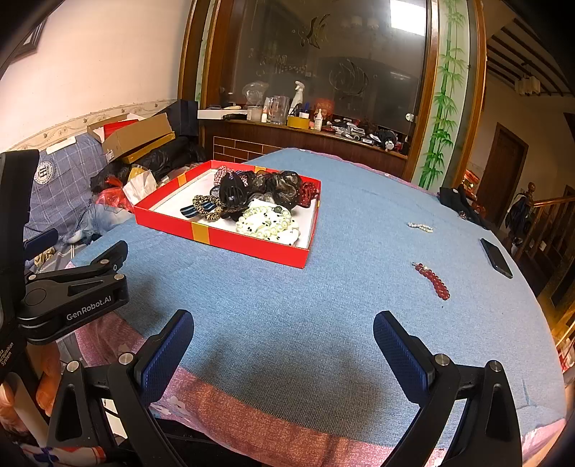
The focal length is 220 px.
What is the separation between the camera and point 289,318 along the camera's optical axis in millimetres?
210

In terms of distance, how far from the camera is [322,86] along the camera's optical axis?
0.942 m

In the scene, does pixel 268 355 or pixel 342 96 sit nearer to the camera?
pixel 268 355

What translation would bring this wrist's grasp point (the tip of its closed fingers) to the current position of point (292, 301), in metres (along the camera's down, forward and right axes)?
(0.019, 0.099, 0.008)

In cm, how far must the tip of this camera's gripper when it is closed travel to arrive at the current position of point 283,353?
7.3

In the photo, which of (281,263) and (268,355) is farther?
(281,263)

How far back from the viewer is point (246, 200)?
1.084ft

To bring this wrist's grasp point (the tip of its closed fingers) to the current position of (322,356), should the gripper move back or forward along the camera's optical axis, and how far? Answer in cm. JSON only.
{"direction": "forward", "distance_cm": 4.9}

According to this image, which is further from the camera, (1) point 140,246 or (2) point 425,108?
(2) point 425,108

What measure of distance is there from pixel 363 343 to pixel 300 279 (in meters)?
0.104

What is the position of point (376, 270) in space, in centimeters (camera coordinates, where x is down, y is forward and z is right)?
(3.1, 28.9, 13.0)

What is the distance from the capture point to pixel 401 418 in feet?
0.411

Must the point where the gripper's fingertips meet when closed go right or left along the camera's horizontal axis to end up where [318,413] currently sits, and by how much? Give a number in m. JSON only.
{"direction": "right", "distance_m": 0.026}

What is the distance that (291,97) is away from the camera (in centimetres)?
106.0

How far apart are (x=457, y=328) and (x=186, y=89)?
71.10 inches

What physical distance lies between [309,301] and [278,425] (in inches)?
5.30

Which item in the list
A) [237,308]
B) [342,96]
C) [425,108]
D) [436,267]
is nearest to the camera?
[237,308]

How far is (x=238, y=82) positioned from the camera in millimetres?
1128

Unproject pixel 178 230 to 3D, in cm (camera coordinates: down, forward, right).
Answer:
(-2.5, 27.8, -14.4)

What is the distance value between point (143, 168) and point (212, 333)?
93.6 cm

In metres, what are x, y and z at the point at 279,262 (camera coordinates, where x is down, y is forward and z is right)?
(0.018, 0.274, -0.005)

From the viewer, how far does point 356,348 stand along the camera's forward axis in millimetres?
187

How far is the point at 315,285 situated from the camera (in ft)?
0.831

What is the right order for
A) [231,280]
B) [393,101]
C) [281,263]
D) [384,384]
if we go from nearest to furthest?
[384,384] → [231,280] → [281,263] → [393,101]

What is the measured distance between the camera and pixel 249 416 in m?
0.126

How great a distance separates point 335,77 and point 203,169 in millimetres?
951

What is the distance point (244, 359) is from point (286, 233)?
16.9 centimetres
